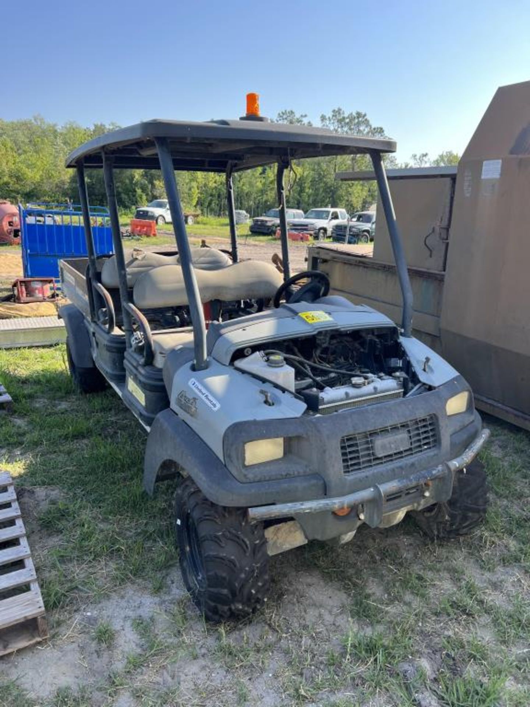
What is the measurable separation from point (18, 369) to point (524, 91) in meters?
5.40

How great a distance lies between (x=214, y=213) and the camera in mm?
39250

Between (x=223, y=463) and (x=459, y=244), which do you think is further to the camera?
(x=459, y=244)

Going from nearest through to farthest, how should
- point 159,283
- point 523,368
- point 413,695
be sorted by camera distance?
point 413,695
point 159,283
point 523,368

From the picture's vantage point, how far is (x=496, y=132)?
4.30 metres

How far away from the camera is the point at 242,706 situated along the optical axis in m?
2.10

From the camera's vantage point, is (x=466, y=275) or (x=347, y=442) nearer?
(x=347, y=442)

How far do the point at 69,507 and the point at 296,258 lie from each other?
51.7 feet

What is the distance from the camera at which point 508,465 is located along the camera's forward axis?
406 cm

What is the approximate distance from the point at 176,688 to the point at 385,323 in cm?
197

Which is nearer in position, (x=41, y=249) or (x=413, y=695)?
(x=413, y=695)

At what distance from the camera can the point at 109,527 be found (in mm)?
3205

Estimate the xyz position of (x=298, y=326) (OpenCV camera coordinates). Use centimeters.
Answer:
(17, -14, 276)

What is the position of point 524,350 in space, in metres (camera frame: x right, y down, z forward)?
(1.98, -0.02, 4.15)

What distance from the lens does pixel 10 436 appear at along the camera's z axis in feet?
14.1

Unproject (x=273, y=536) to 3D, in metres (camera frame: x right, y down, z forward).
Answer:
(0.04, 0.85, 2.54)

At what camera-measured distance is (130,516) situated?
130 inches

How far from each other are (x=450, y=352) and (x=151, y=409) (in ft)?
9.63

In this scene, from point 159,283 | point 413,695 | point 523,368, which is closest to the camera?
point 413,695

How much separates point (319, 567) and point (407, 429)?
96 cm

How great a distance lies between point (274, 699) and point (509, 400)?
10.4ft

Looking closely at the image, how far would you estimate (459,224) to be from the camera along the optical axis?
468cm

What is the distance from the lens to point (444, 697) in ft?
7.00
